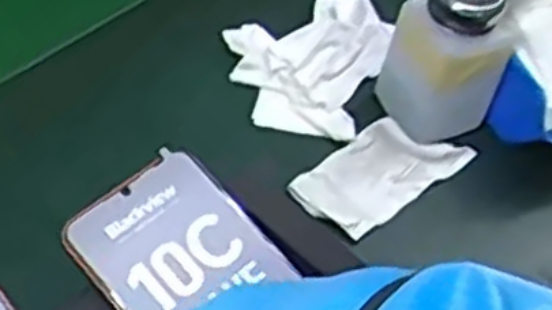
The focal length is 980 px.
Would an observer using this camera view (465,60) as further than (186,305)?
Yes

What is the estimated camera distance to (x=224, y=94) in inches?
23.32

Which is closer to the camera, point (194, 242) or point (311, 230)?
point (194, 242)

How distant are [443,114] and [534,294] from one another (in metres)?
0.233

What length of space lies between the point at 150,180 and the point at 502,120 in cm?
23.8

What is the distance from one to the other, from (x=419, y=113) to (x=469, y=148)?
39 mm

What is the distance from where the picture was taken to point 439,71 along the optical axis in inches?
22.02

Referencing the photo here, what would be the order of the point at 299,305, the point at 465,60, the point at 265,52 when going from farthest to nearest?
the point at 265,52 > the point at 465,60 > the point at 299,305

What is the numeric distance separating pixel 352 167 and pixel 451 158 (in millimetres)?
59

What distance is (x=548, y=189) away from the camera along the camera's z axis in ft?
1.946

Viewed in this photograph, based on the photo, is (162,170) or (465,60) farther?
(465,60)

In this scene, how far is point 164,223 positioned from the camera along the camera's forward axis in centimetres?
45.0

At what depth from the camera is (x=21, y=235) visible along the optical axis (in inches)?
20.55

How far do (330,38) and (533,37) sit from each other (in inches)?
4.99

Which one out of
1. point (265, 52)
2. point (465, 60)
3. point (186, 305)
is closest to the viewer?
point (186, 305)

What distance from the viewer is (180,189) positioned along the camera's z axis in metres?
0.460

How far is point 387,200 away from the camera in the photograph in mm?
565

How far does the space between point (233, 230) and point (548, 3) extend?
0.221 m

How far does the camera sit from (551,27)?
0.543 metres

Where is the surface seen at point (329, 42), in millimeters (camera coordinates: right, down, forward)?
(33, -69, 611)

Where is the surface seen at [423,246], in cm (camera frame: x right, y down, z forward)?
(8.2, 5.2, 55.9)

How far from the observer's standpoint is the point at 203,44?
614mm

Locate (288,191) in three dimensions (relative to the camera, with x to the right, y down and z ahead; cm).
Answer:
(0.7, 2.0, 55.6)
